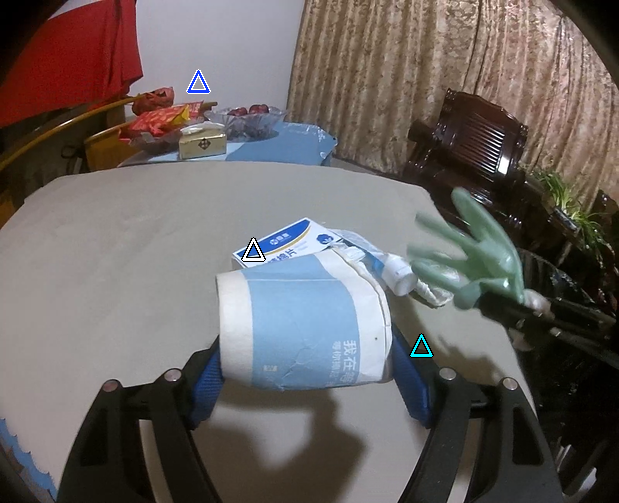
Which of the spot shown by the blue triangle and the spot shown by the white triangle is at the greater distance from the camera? the spot shown by the blue triangle
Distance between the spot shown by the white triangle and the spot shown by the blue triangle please 183.6 cm
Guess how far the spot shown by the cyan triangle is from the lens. 19.8 cm
